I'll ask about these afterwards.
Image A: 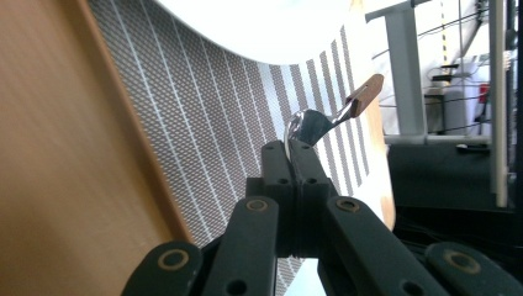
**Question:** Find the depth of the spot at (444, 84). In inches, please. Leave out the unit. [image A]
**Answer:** 155

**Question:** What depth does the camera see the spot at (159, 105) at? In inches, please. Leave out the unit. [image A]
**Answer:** 5

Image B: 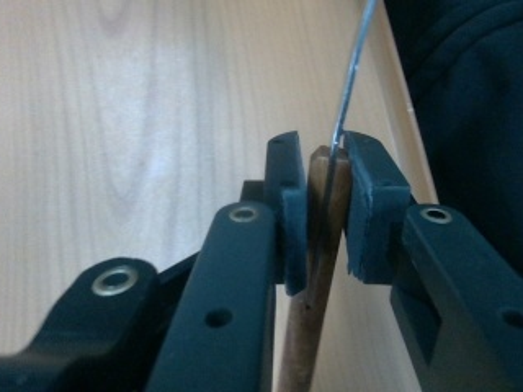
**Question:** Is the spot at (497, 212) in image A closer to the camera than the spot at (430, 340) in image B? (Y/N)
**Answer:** N

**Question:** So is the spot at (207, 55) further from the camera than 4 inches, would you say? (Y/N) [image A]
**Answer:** Y

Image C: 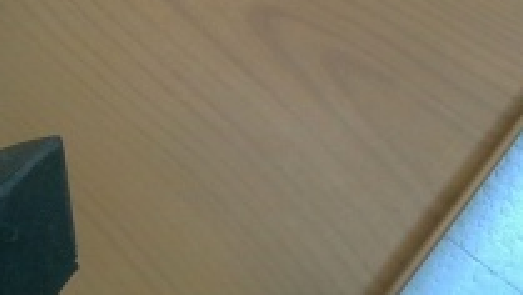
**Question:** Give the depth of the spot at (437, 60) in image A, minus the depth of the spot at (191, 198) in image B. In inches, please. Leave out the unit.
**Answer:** 144

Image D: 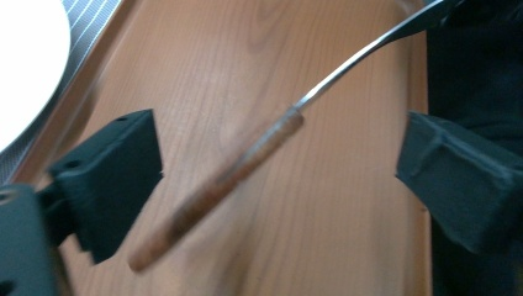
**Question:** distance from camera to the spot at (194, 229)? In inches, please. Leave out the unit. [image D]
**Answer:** 7

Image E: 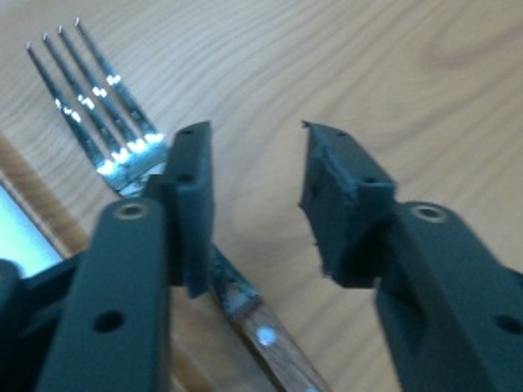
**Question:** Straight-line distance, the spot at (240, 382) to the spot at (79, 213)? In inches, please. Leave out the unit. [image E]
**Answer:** 3

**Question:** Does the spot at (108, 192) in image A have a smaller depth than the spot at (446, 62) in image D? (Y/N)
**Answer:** Y

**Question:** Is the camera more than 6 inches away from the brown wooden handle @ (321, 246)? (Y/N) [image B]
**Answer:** N

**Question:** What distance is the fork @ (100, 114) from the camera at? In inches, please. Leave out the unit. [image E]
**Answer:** 5

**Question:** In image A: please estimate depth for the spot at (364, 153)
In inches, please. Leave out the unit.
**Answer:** 12

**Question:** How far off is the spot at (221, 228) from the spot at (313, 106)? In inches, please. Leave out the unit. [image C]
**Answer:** 2

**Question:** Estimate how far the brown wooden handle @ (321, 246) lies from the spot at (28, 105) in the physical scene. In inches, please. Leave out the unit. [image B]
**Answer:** 7

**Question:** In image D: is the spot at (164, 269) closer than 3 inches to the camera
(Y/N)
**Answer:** N

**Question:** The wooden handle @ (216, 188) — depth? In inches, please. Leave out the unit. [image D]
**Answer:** 7

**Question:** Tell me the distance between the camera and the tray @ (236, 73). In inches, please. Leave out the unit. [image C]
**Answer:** 8

